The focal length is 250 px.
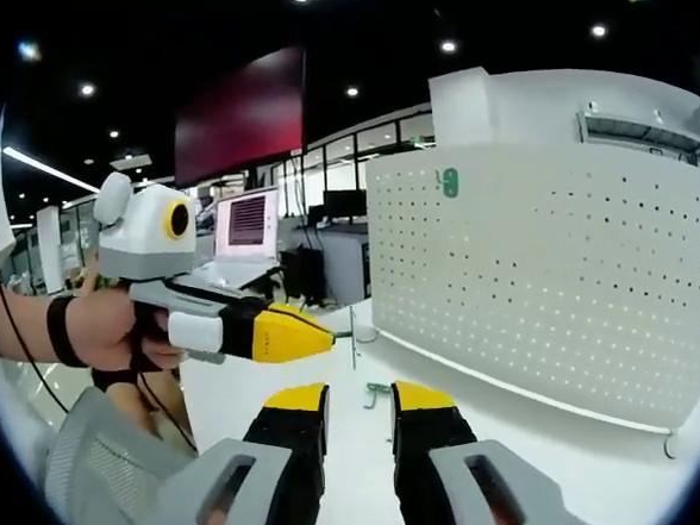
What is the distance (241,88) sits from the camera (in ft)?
1.855

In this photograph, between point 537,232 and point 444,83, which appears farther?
point 444,83

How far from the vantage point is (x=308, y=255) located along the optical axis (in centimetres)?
263.9

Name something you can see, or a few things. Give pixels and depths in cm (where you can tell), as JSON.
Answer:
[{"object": "mesh chair", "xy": [106, 473]}, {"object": "green hook", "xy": [450, 182], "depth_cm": 34.2}, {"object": "thin hook assembly", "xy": [352, 339]}, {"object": "plate", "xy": [558, 270], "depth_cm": 23.7}]

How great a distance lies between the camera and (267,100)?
54.8 cm

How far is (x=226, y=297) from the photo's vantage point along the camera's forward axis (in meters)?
0.160

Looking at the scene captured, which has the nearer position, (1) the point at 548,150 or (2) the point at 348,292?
(1) the point at 548,150

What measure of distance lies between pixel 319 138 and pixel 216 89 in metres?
4.965

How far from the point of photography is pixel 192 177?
69.5cm

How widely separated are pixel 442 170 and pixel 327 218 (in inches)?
103.17

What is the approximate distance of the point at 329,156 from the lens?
16.676 ft

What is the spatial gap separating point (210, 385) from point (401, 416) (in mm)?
440

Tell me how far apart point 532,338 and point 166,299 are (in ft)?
1.340

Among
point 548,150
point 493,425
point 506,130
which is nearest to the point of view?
point 548,150

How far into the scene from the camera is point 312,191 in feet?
18.376

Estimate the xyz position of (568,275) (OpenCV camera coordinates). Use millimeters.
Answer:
(272, 15, 226)

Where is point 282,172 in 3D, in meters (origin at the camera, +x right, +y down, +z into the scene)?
(-1.755, -2.345, 6.078)

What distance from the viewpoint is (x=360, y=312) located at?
2.167ft
